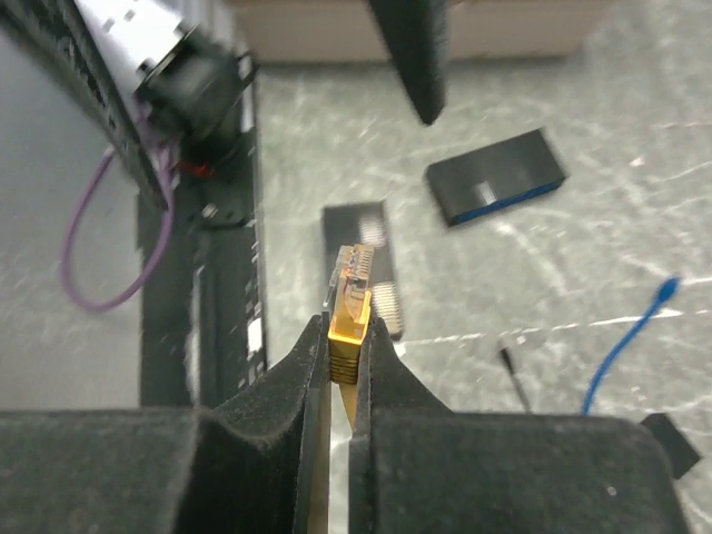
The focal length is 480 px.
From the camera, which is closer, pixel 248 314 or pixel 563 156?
pixel 248 314

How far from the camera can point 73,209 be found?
0.521m

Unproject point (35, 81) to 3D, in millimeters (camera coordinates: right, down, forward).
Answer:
(-376, -217, 568)

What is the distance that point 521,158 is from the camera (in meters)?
0.520

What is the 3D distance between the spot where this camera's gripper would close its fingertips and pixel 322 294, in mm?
352

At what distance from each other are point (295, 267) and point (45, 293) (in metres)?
0.254

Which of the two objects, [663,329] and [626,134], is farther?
[626,134]

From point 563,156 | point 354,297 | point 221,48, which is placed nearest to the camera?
point 354,297

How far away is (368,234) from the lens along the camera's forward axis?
1.620ft

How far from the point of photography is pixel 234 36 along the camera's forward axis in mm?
590

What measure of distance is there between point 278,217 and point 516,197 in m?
0.257

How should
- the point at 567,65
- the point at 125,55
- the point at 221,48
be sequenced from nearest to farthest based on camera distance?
1. the point at 125,55
2. the point at 221,48
3. the point at 567,65

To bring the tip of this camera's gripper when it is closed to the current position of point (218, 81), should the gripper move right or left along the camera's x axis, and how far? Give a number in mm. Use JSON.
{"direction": "left", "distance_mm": 118}

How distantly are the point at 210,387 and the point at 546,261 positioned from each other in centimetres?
36.8

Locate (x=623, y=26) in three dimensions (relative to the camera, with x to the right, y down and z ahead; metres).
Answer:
(0.346, -0.311, 0.609)

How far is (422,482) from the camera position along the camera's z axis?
0.100 ft

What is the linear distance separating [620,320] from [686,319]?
72mm

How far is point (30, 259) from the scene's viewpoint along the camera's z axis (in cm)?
50.4

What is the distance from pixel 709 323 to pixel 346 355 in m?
0.540

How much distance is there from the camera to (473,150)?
522mm

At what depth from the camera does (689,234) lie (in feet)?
1.719

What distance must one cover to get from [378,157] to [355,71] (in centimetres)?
11.9

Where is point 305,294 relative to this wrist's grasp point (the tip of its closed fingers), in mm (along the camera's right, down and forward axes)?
(-50, 10, 351)

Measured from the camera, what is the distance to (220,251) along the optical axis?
1.670 feet

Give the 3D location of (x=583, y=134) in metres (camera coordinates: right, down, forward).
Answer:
(0.269, -0.157, 0.560)

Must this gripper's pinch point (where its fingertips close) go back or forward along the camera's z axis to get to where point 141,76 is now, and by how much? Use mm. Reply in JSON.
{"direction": "forward", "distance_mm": 248}

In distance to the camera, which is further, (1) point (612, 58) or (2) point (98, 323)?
(1) point (612, 58)
